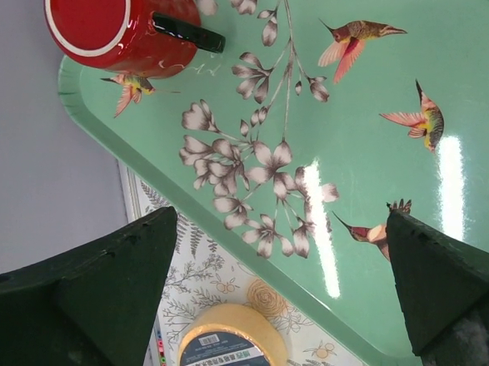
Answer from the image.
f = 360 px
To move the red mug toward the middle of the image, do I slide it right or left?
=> right
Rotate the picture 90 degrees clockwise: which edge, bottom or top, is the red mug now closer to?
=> top
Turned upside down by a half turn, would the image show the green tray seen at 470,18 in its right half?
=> no
